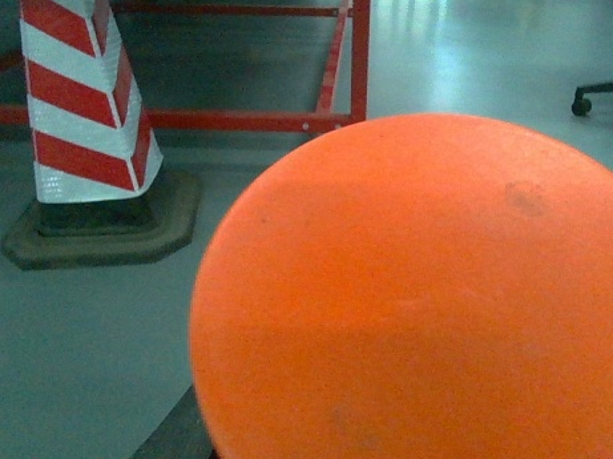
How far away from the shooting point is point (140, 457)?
0.262ft

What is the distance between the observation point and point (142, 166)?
1125mm

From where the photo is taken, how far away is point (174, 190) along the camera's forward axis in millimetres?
1251

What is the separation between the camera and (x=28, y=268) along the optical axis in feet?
3.541

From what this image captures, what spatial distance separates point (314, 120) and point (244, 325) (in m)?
1.307

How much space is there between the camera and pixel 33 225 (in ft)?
3.806

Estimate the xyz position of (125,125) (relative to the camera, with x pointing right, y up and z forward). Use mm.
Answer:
(-351, 203, 1066)

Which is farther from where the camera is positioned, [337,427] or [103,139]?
[103,139]

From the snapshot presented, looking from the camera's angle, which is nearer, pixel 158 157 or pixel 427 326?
pixel 427 326

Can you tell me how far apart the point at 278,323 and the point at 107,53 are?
1.064 metres

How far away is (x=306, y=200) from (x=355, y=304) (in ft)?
0.057

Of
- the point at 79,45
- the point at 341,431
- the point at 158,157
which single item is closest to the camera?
the point at 341,431

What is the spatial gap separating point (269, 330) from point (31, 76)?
1082 mm

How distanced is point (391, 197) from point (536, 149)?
0.071ft

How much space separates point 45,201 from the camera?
1.100 meters

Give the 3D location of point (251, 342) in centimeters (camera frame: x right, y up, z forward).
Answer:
(-0.7, -1.4, 6.8)

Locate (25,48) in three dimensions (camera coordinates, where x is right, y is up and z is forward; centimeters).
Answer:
(-49.3, 32.0, 97.2)

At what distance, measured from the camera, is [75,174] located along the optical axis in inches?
42.40

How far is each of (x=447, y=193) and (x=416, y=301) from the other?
0.016 m

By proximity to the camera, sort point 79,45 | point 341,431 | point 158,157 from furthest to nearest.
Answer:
point 158,157 → point 79,45 → point 341,431

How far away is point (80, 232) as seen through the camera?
3.683 feet

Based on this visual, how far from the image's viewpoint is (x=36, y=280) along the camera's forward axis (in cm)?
105.3

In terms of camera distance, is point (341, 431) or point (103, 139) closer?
point (341, 431)
